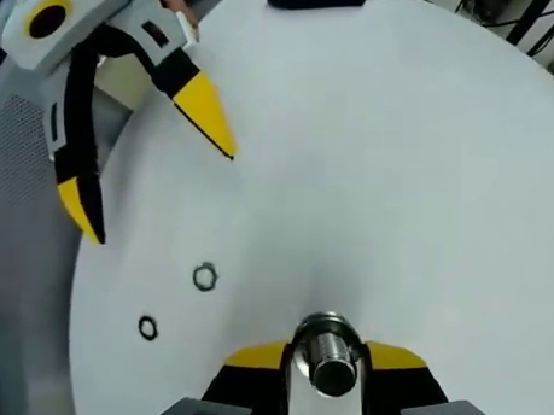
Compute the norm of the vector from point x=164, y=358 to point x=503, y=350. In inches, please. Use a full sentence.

The real-world distance between point x=164, y=358 and point x=503, y=350 is approximately 10.6 in.

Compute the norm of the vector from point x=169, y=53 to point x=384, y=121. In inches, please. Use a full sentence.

The real-world distance between point x=169, y=53 and point x=384, y=121 is approximately 6.1 in.

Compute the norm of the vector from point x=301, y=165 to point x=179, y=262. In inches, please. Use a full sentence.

The real-world distance between point x=301, y=165 and point x=179, y=262 is approximately 4.3 in.

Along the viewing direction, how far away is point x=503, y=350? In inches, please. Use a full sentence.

Point x=503, y=350 lies at roughly 4.7 in from the camera.

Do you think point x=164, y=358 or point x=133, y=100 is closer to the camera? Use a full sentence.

Checking point x=164, y=358 against point x=133, y=100, the one with less depth is point x=164, y=358.

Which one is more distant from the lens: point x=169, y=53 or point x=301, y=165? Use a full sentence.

Between point x=169, y=53 and point x=301, y=165, the one lying at greater depth is point x=301, y=165.

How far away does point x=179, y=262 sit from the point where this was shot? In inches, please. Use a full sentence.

Looking through the camera, point x=179, y=262 is about 6.7 in away.

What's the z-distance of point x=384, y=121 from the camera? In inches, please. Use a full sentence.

Point x=384, y=121 has a depth from the camera of 6.9 in.

